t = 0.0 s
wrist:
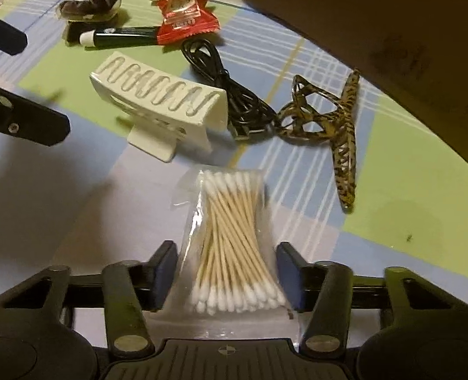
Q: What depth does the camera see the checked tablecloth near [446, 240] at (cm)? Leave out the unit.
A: 18
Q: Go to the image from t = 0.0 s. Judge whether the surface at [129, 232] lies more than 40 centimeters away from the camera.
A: no
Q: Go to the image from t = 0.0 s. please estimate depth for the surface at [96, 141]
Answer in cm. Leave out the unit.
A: 21
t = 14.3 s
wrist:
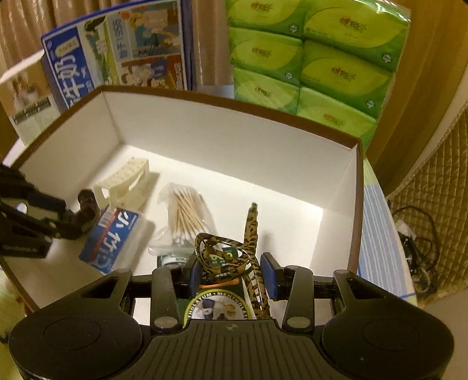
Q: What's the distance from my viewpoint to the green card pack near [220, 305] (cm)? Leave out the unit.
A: 20
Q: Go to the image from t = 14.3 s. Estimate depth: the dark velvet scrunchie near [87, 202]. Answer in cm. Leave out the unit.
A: 24
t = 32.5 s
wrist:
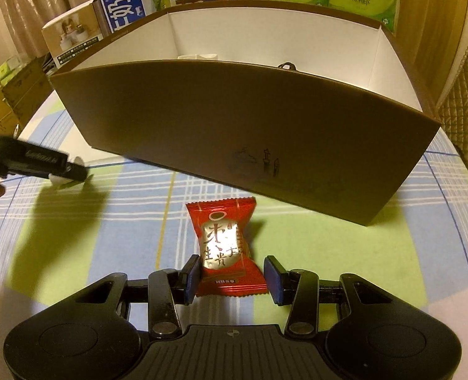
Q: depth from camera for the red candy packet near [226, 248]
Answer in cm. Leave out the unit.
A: 14
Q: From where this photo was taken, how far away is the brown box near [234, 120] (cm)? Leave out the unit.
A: 15
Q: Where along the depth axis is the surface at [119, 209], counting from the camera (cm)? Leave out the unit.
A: 21
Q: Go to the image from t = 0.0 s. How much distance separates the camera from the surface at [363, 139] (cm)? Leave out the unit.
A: 21
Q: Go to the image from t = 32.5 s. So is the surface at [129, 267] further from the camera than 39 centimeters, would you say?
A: no
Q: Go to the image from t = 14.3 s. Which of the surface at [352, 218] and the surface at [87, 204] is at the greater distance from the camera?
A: surface at [87, 204]
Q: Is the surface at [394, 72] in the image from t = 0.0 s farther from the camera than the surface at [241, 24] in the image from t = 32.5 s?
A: no
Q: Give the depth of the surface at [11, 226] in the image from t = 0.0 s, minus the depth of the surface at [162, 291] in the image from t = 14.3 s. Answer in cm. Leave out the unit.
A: 12
